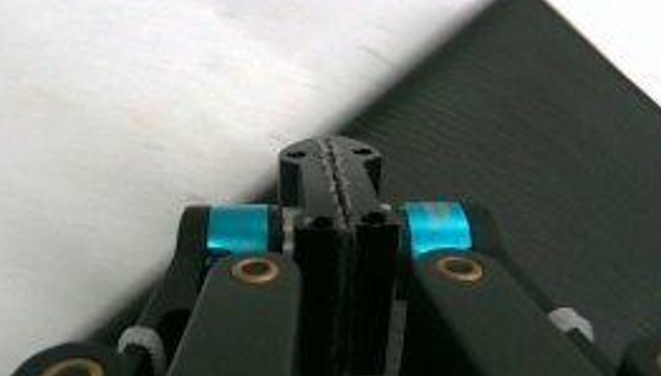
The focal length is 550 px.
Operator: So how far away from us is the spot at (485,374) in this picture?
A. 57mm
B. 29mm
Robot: A
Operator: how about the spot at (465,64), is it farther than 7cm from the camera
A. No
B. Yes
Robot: B
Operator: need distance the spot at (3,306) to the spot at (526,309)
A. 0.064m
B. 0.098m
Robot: B
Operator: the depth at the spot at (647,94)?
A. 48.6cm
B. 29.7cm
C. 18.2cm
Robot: C
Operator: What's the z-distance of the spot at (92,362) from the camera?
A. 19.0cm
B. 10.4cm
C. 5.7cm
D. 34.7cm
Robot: C
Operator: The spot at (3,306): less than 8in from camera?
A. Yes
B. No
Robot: A
